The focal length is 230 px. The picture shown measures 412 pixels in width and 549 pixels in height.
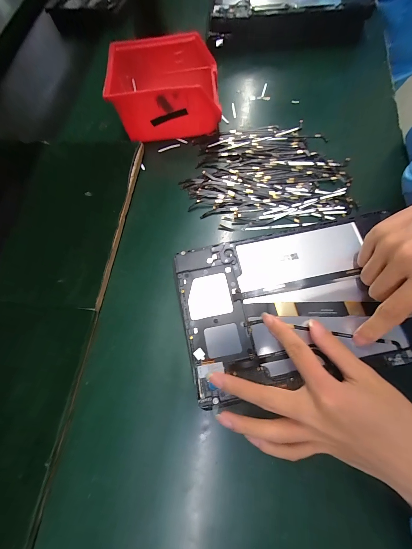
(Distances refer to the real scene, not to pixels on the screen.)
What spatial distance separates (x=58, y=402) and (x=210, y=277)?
19.1 centimetres

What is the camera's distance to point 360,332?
20.6 centimetres

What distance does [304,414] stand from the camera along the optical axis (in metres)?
0.174

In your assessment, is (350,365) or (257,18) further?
(257,18)

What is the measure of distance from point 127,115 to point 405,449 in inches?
16.67

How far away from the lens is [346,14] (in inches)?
13.59

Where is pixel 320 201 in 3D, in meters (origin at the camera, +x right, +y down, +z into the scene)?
(0.141, -0.090, 0.288)

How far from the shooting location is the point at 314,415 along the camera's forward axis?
0.172 m

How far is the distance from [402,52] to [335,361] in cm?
78.8

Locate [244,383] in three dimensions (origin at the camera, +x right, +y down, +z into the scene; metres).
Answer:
(0.031, 0.087, 0.187)

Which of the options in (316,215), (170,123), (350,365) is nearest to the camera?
(350,365)

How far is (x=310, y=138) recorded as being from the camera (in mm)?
323

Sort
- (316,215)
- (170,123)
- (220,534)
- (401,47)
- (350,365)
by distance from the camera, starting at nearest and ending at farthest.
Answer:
(350,365), (316,215), (170,123), (220,534), (401,47)

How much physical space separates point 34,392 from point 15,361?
0.041m

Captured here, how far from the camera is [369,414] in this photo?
0.159m

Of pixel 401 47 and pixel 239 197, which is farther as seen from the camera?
pixel 401 47

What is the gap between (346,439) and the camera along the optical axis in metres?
0.166

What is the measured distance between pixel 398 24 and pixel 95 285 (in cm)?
80.1

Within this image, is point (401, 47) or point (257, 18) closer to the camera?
point (257, 18)

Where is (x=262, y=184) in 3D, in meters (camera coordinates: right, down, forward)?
(0.072, -0.117, 0.302)

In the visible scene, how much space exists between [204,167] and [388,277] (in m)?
0.249

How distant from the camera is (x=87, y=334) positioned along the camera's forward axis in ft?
0.803

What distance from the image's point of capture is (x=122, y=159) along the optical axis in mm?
323
